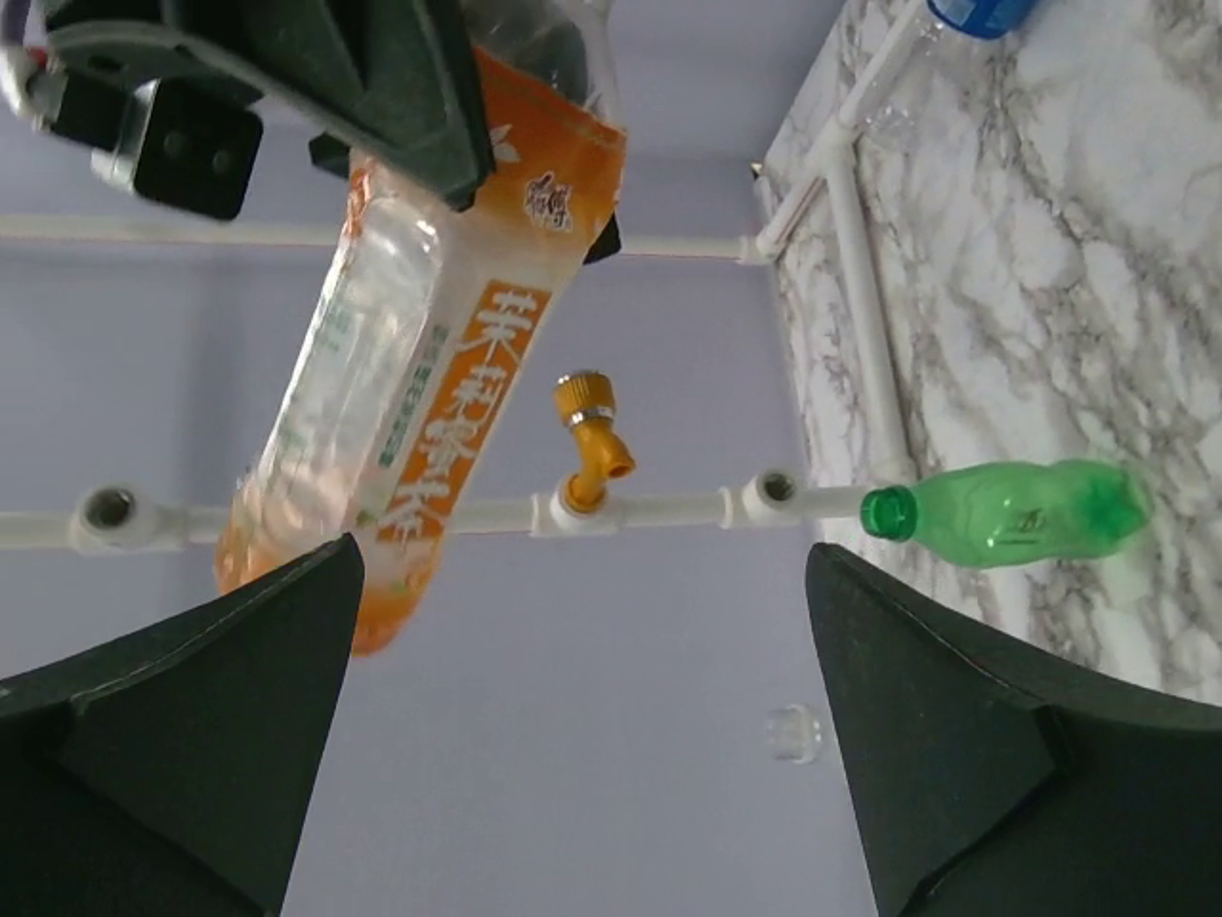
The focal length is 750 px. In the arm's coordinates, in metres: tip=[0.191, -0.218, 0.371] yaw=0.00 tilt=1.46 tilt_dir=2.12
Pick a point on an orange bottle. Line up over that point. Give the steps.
Orange bottle: at (430, 383)
Where the gripper would land: right of the picture
Gap right in the picture ≈ -0.044 m
Gap up in the picture ≈ 0.046 m
Picture right, in the arm's axes = (cos(yaw), sin(yaw)) = (cos(0.00), sin(0.00)) = (1.000, 0.000)
Picture up, in the arm's axes = (-sin(yaw), cos(yaw)) = (0.000, 1.000)
Move = gap right × picture right + gap up × picture up = -0.044 × (1.000, 0.000) + 0.046 × (0.000, 1.000) = (-0.044, 0.046) m
Target = tip + move = (0.191, -0.218) + (-0.044, 0.046) = (0.147, -0.172) m
Distance to move = √((-0.044)² + 0.046²) = 0.064 m
Lined up already (within 0.02 m)? 0.064 ≥ 0.02, so no
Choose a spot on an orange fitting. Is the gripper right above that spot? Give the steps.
Orange fitting: at (596, 430)
Where the gripper would land: right of the picture
Gap right in the picture ≈ -0.306 m
Gap up in the picture ≈ 0.085 m
Picture right, in the arm's axes = (cos(yaw), sin(yaw)) = (cos(0.00), sin(0.00)) = (1.000, 0.000)
Picture up, in the arm's axes = (-sin(yaw), cos(yaw)) = (0.000, 1.000)
Move = gap right × picture right + gap up × picture up = -0.306 × (1.000, 0.000) + 0.085 × (0.000, 1.000) = (-0.306, 0.085) m
Target = tip + move = (0.191, -0.218) + (-0.306, 0.085) = (-0.115, -0.133) m
Distance to move = √((-0.306)² + 0.085²) = 0.318 m
Lined up (within 0.02 m)? 0.318 ≥ 0.02, so no
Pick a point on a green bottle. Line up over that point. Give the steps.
Green bottle: at (1012, 512)
Where the gripper would land: right of the picture
Gap right in the picture ≈ -0.202 m
Gap up in the picture ≈ 0.029 m
Picture right, in the arm's axes = (cos(yaw), sin(yaw)) = (cos(0.00), sin(0.00)) = (1.000, 0.000)
Picture up, in the arm's axes = (-sin(yaw), cos(yaw)) = (0.000, 1.000)
Move = gap right × picture right + gap up × picture up = -0.202 × (1.000, 0.000) + 0.029 × (0.000, 1.000) = (-0.202, 0.029) m
Target = tip + move = (0.191, -0.218) + (-0.202, 0.029) = (-0.011, -0.189) m
Distance to move = √((-0.202)² + 0.029²) = 0.204 m
Lined up already (within 0.02 m)? 0.204 ≥ 0.02, so no
